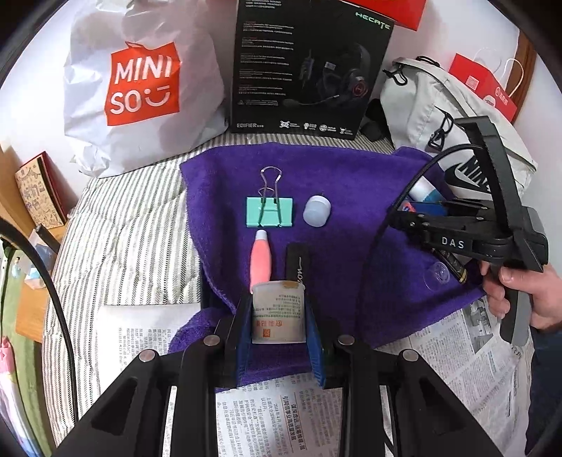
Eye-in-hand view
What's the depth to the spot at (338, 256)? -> The depth is 191 mm.
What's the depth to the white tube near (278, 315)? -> The depth is 99 mm.
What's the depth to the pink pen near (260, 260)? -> The depth is 168 mm.
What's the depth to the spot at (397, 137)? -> The depth is 308 mm.
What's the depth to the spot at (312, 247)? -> The depth is 193 mm.
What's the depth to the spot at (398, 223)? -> The depth is 201 mm.
